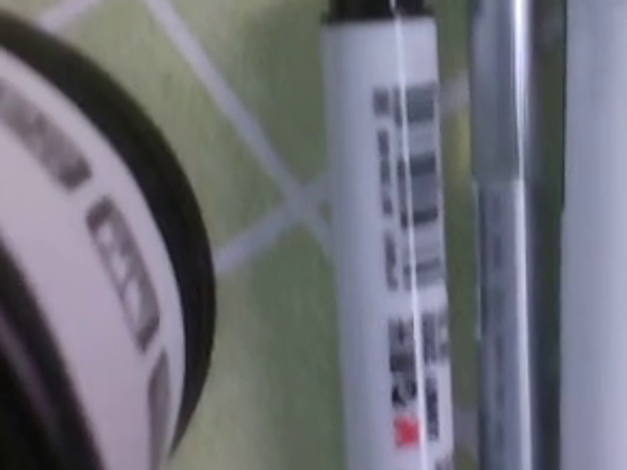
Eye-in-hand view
Between the point at (76, 214) and the point at (470, 255), the one more in the foreground is the point at (76, 214).
Of the point at (335, 292) and the point at (3, 408), the one with the larger depth is the point at (335, 292).
distance from the point at (625, 417) to the point at (335, 292) is roughly 4.3 cm
The z-distance from the camera to the point at (625, 417) is 17.3 cm.
The camera's distance to the point at (199, 98) comes out to 18.0 cm.
As the crow flies, the point at (324, 188) to the point at (470, 255) is 2.3 cm.
In camera coordinates, the point at (324, 188) has a depth of 18.2 cm.
